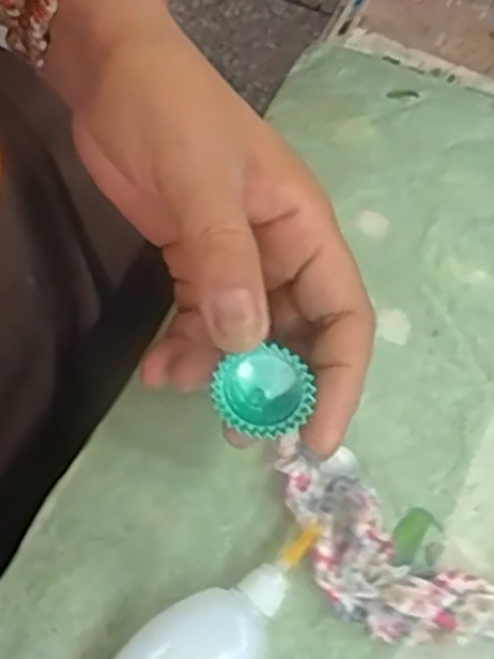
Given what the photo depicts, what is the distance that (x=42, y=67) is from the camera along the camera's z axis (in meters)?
0.309

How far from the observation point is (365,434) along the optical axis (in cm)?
32.4

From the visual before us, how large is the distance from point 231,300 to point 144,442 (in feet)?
0.343

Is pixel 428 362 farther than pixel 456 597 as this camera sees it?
Yes

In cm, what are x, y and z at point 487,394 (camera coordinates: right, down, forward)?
(9.9, 2.8, 33.4)

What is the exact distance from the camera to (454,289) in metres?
0.349

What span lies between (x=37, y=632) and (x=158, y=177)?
17.6 cm

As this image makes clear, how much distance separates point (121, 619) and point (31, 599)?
3.6 cm

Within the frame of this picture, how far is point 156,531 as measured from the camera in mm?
304

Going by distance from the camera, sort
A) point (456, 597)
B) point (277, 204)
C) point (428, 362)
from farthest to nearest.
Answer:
point (428, 362) → point (456, 597) → point (277, 204)

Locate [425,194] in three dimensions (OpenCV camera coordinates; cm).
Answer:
(8.1, -6.2, 37.0)

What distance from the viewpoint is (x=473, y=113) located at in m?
0.380

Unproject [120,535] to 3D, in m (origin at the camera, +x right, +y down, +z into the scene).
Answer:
(-0.051, 0.083, 0.303)

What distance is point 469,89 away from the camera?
1.274 feet

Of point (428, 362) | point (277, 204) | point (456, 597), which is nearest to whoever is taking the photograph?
point (277, 204)

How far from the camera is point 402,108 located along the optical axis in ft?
1.245

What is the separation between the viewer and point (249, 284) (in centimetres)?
23.9

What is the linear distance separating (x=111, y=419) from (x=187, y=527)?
0.180 feet

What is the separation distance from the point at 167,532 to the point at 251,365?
8.8 cm

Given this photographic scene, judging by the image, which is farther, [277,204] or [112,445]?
[112,445]

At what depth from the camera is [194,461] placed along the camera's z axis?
31.6 centimetres

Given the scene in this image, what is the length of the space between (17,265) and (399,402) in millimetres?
194

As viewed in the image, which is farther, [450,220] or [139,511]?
[450,220]
